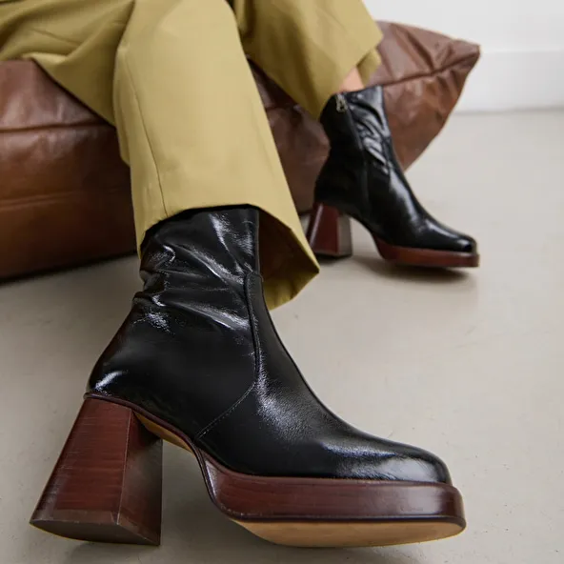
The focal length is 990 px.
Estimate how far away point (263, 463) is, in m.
0.62
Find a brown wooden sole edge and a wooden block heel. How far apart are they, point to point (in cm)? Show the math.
Brown wooden sole edge: at (322, 503), depth ≈ 59.8 cm
Wooden block heel: at (105, 479), depth ≈ 62.0 cm
Difference in the image plane ≈ 13.6 cm
Depth difference = 62.0 - 59.8 = 2.2 cm
Distance = √(difference in the image plane² + depth difference²) = √(13.6² + 2.2²) = 13.8 cm
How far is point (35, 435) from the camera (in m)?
0.77
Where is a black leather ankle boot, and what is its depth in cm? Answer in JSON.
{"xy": [245, 406], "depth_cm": 64.4}
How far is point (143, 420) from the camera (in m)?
0.66
